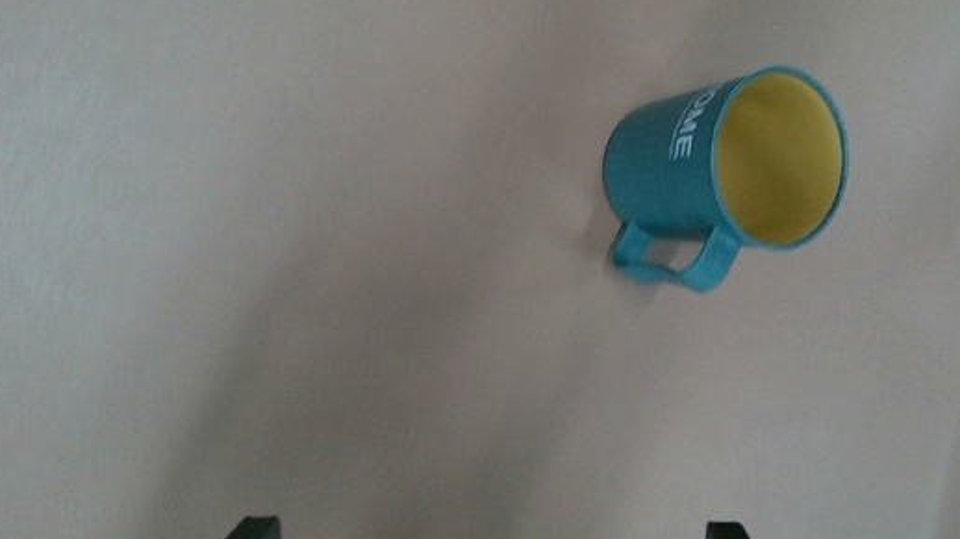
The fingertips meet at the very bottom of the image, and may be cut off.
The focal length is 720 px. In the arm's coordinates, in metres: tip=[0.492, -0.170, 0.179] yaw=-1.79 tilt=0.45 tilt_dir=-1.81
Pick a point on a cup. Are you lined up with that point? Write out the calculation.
Cup: at (777, 152)
Going straight down, the gripper lands at: (347, 369)
Gap right in the image: about 0.201 m
Gap up in the image: about 0.096 m
Image right, in the arm's axes = (cos(yaw), sin(yaw)) = (cos(-1.79), sin(-1.79)) = (-0.217, -0.976)
Image up, in the arm's axes = (-sin(yaw), cos(yaw)) = (0.976, -0.217)
Move = gap right * image right + gap up * image up = 0.201 * (-0.217, -0.976) + 0.096 * (0.976, -0.217) = (0.050, -0.217) m
New position = tip + move = (0.492, -0.170) + (0.050, -0.217) = (0.542, -0.387) m
Length of the move = sqrt(0.050^2 + (-0.217)^2) = 0.223 m
Lined up (within 0.02 m)? 0.223 >= 0.02, so no
